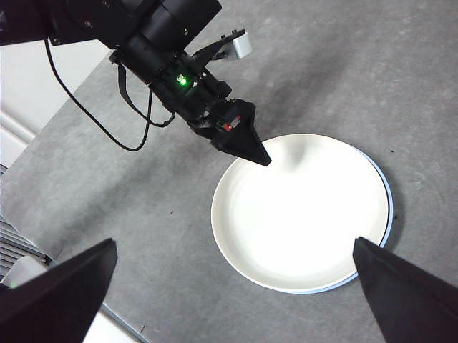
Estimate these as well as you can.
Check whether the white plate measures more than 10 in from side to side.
Nope
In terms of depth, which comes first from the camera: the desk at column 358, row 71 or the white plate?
The white plate.
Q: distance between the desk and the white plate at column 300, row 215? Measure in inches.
Roughly 9.7 in in a straight line.
